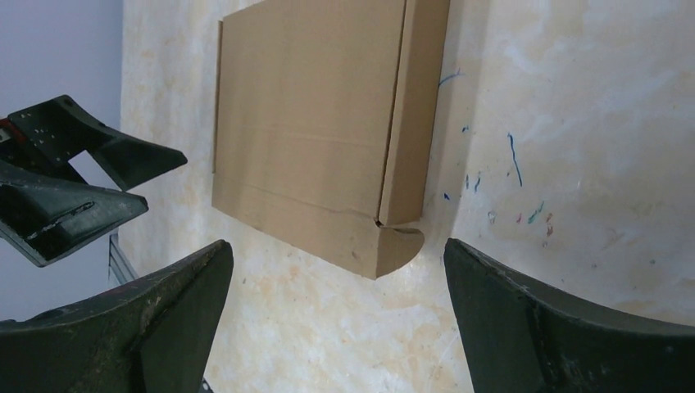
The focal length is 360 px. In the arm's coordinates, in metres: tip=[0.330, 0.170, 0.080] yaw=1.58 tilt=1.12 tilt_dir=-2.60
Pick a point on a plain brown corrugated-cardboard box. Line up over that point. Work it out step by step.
Plain brown corrugated-cardboard box: pixel (331, 61)
Going straight down, the gripper lands at: (396, 241)
Error right in the picture ≈ -0.036 m
Error up in the picture ≈ 0.097 m
Picture right, in the arm's axes = (cos(yaw), sin(yaw)) = (cos(1.58), sin(1.58)) = (-0.009, 1.000)
Picture up, in the arm's axes = (-sin(yaw), cos(yaw)) = (-1.000, -0.009)
Move = error right · picture right + error up · picture up = -0.036 · (-0.009, 1.000) + 0.097 · (-1.000, -0.009) = (-0.097, -0.037) m
Target = tip + move = (0.330, 0.170) + (-0.097, -0.037) = (0.233, 0.133) m
Distance to move = √((-0.097)² + (-0.037)²) = 0.104 m
Lined up to begin with (within 0.02 m)? 0.104 ≥ 0.02, so no
